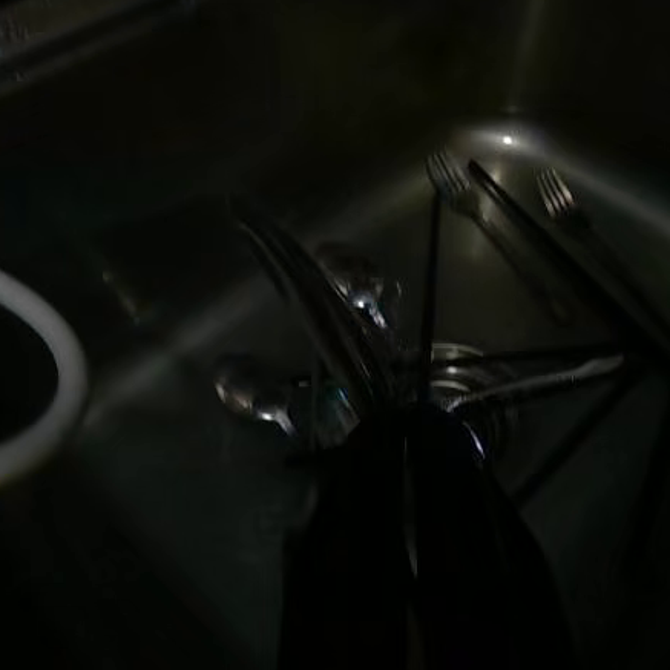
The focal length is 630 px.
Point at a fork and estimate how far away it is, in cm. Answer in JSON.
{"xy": [448, 178], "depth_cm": 48.0}
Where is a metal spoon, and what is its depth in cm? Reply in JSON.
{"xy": [247, 390], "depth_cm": 38.2}
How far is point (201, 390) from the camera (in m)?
0.382
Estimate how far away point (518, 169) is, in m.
0.482
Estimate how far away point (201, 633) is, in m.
0.305
